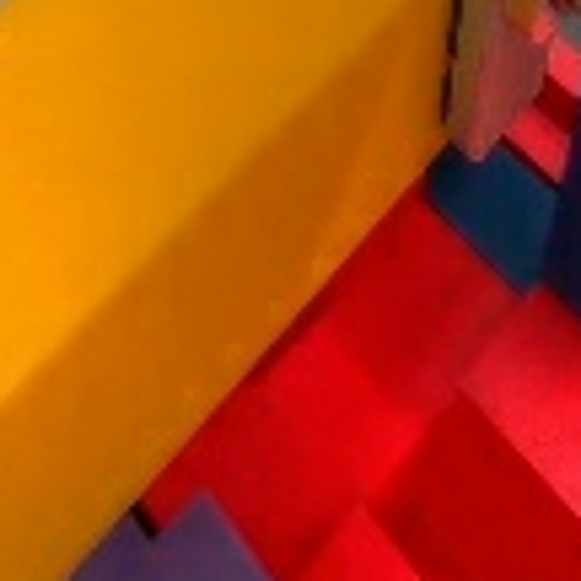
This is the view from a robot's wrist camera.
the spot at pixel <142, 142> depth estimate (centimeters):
9.7
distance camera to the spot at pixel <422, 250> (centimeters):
23.9
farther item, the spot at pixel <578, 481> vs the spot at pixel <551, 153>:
spot at pixel <551, 153>
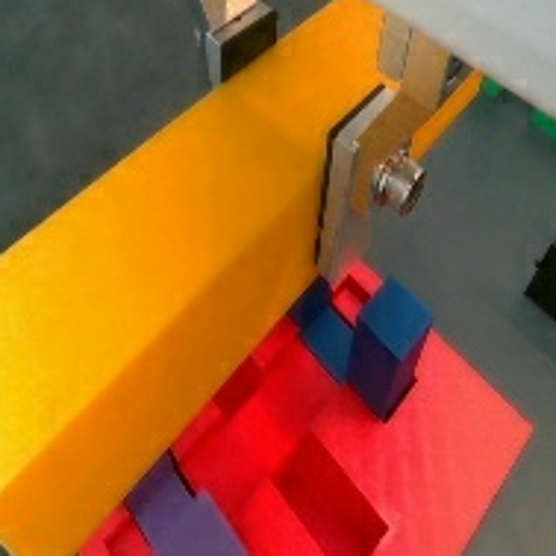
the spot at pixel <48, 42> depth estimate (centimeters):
37.7
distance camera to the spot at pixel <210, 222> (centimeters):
11.7
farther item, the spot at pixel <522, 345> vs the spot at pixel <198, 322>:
spot at pixel <522, 345>
